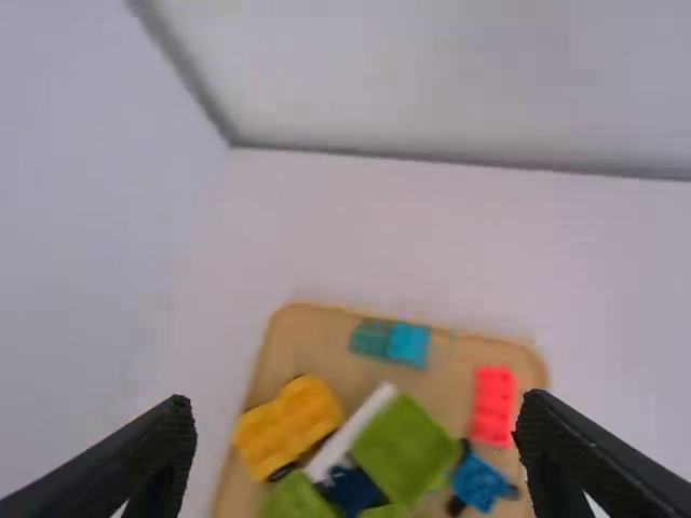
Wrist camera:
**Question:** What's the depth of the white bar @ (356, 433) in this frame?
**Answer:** 34.1 cm

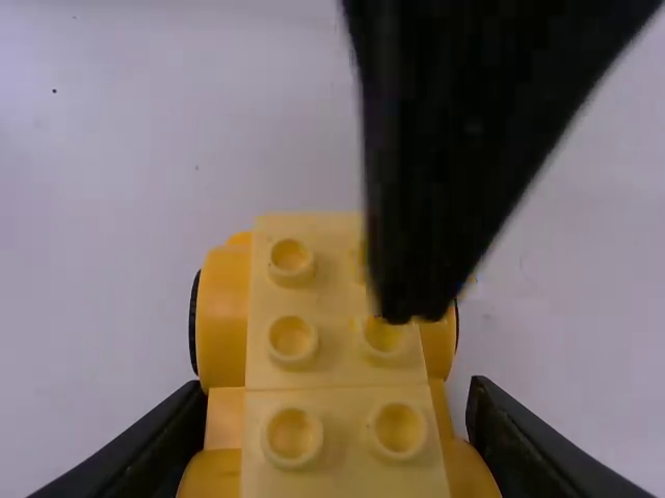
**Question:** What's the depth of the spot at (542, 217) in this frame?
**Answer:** 15.1 cm

